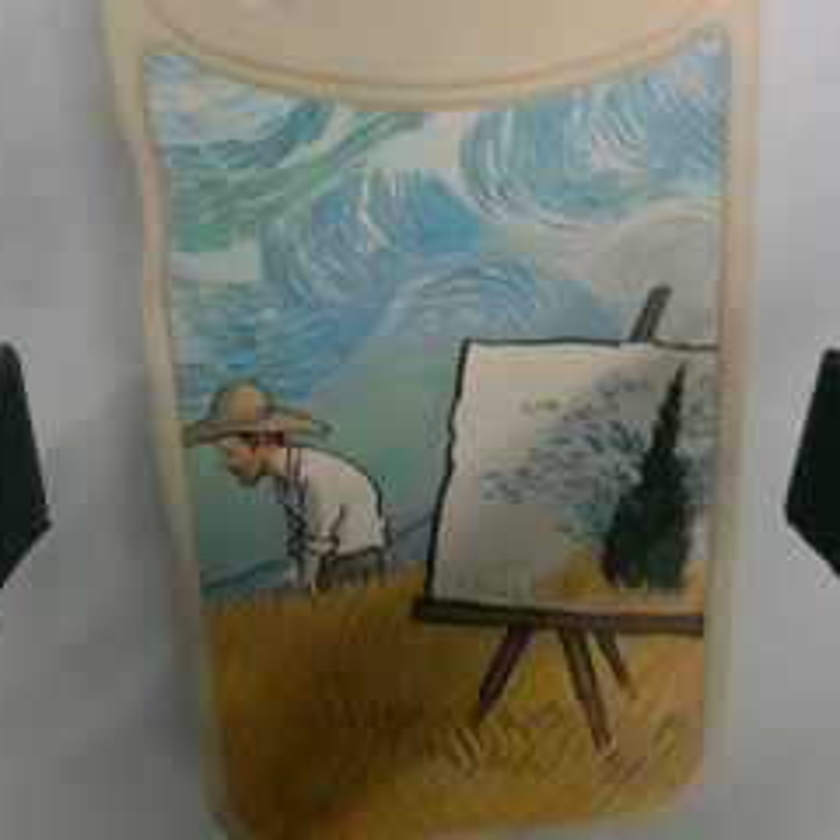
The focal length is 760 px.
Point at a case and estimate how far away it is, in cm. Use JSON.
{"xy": [435, 435], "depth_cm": 10.1}
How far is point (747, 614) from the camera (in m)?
0.124
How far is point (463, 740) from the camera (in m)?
0.111
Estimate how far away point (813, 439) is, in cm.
9.1
